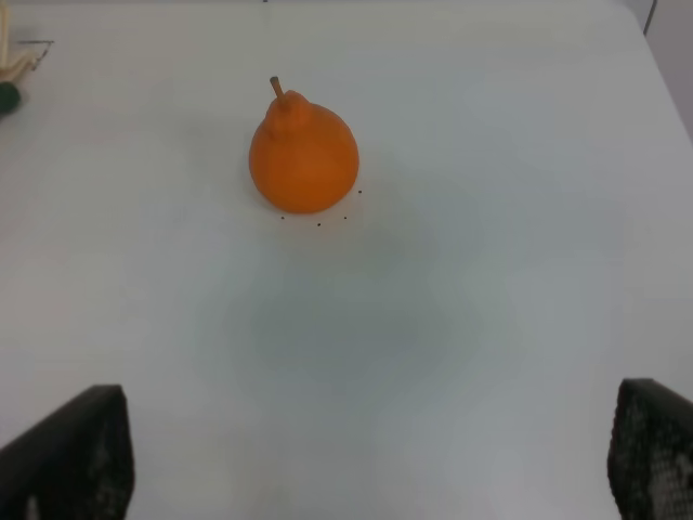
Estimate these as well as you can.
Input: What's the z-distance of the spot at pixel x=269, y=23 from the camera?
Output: Somewhere near 0.681 metres.
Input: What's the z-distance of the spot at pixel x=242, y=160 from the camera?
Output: Somewhere near 0.545 metres.
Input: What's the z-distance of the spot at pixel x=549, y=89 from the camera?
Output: Somewhere near 0.604 metres.
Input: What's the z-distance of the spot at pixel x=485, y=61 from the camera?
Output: Somewhere near 0.635 metres.
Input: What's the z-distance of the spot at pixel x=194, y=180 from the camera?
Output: Somewhere near 0.530 metres.
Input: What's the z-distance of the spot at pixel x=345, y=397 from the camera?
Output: Somewhere near 0.402 metres.
